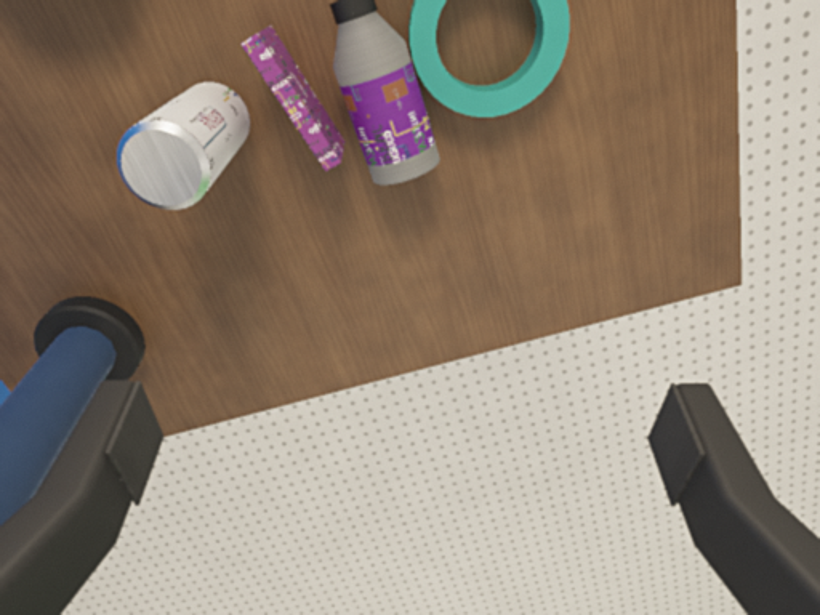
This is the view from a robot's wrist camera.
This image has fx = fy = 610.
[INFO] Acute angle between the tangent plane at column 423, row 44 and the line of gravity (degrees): 90
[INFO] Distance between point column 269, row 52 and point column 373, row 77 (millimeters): 69
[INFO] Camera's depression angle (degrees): 60
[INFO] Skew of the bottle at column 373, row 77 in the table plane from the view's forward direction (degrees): 13
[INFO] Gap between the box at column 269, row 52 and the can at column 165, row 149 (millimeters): 36
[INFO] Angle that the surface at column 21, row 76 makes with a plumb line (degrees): 90
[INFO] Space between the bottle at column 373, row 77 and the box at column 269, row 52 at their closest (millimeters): 14
